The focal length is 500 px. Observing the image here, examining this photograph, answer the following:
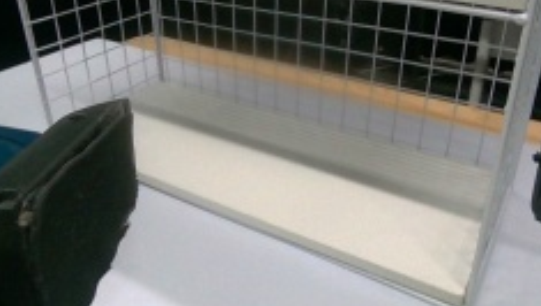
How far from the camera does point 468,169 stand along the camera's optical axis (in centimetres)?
42.5

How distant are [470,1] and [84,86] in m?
0.501

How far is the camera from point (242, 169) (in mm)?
431

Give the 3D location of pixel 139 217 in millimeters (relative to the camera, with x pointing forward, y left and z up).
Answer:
(399, 102, -49)

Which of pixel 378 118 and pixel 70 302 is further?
pixel 378 118

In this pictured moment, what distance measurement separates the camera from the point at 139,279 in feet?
1.131

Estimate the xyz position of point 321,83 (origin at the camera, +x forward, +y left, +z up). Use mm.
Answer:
(611, -63, 86)

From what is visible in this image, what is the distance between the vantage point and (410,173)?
1.376 feet

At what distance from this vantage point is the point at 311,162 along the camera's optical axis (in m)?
0.438

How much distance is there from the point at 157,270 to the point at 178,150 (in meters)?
0.136

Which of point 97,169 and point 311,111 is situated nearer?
point 97,169

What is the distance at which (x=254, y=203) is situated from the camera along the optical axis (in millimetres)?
391

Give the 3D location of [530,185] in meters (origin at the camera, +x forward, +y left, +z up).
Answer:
(0.424, -0.222, -0.027)

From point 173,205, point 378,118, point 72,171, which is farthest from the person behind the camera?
point 378,118

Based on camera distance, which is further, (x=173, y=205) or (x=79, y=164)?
(x=173, y=205)

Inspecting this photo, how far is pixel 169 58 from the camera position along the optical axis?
2.244 ft

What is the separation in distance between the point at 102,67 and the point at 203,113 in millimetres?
230

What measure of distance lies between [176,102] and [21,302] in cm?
48.4

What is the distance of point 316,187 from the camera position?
40.8 centimetres

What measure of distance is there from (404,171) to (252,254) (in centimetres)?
15.1

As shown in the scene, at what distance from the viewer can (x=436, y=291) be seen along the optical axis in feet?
1.041

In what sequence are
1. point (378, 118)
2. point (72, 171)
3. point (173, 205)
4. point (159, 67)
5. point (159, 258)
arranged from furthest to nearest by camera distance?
point (159, 67), point (378, 118), point (173, 205), point (159, 258), point (72, 171)

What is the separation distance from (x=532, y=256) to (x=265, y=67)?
403 mm
